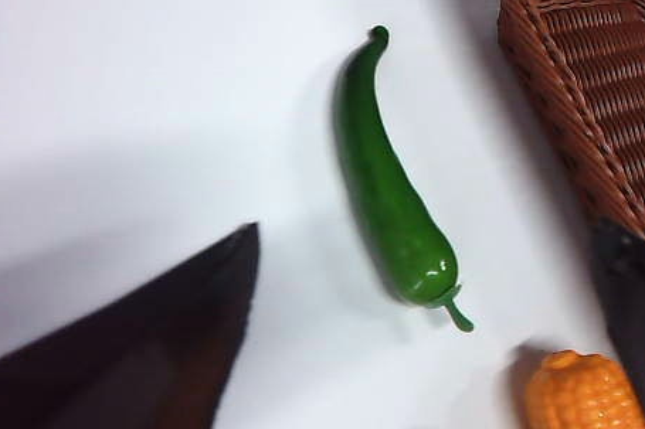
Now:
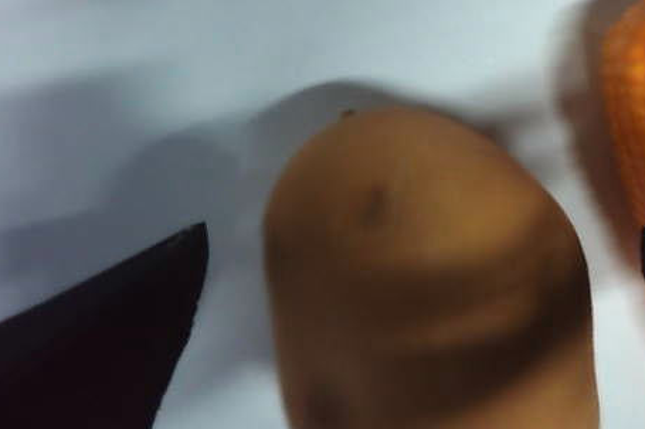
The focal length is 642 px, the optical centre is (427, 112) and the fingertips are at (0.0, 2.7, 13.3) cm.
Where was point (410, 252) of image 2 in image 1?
out of view
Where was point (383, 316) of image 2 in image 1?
out of view
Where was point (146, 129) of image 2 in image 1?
out of view
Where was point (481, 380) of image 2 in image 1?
out of view
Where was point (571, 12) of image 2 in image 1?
[501, 375]
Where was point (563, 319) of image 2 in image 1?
out of view
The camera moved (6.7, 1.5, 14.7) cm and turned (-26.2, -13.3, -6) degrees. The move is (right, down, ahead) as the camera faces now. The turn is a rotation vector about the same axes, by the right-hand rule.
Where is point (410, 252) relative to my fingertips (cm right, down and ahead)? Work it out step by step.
Same point in image 1: out of view, so can't triangulate
Depth ≈ 12.2 cm
Right of the camera = (x - centre x) × depth / focal length = (410 - 427) × 12.2 / 642 = -0.3 cm
Down from the camera = (y - centre y) × depth / focal length = (252 - 112) × 12.2 / 642 = 2.7 cm
Offset = (right, down, depth) - fingertips = (-0.3, 2.7, 12.2) - (0.0, 2.7, 13.3) = (-0.3, 0.0, -1.1) cm
Would closing now pinch that exact spot? yes
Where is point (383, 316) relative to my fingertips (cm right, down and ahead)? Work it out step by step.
Same point in image 1: out of view, so can't triangulate
Depth ≈ 12.0 cm
Right of the camera = (x - centre x) × depth / focal length = (383 - 427) × 12.0 / 642 = -0.8 cm
Down from the camera = (y - centre y) × depth / focal length = (316 - 112) × 12.0 / 642 = 3.8 cm
Offset = (right, down, depth) - fingertips = (-0.8, 3.8, 12.0) - (0.0, 2.7, 13.3) = (-0.8, 1.1, -1.3) cm
Would closing now pinch that exact spot? yes
